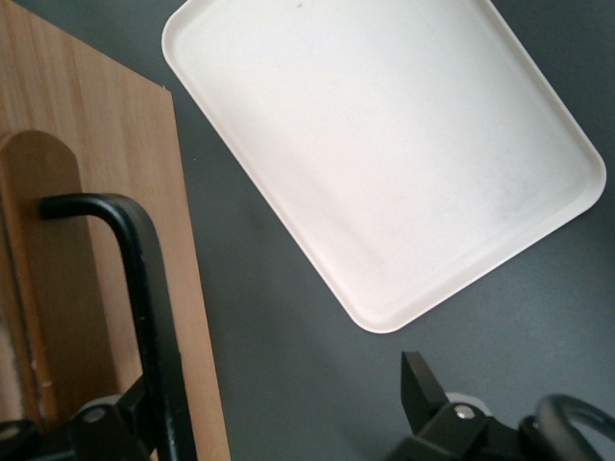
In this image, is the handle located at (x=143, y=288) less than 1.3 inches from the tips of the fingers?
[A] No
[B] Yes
[A] No
